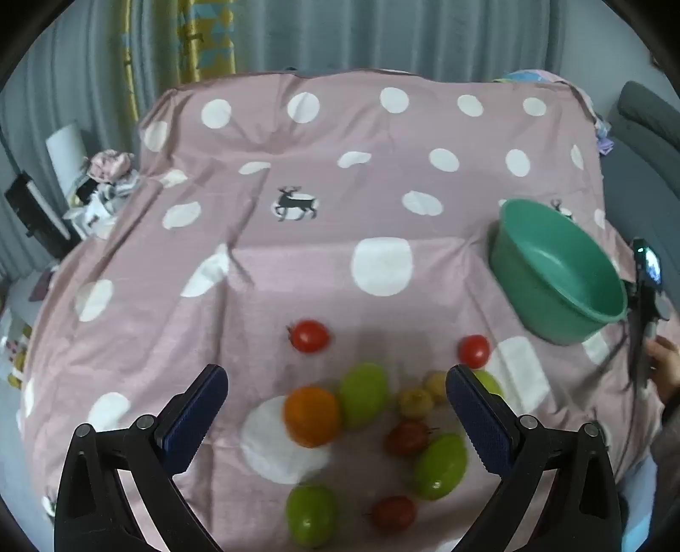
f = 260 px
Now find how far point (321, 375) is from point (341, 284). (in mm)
~101 mm

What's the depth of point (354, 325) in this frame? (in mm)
Roughly 241 mm from the viewpoint.

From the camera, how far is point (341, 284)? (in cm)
Maybe 27.0 cm.

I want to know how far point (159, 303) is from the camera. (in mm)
Point (159, 303) sits about 244 mm away.

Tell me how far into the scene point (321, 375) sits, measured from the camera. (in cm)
About 20.6 cm.

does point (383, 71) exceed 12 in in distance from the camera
Yes.

